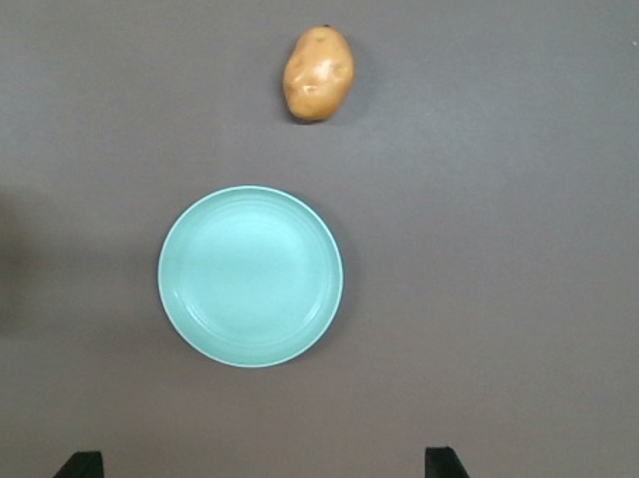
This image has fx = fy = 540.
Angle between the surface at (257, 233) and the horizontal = 2 degrees
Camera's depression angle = 84 degrees
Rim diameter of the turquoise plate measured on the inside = 0.185 m
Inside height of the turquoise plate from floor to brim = 0.014 m
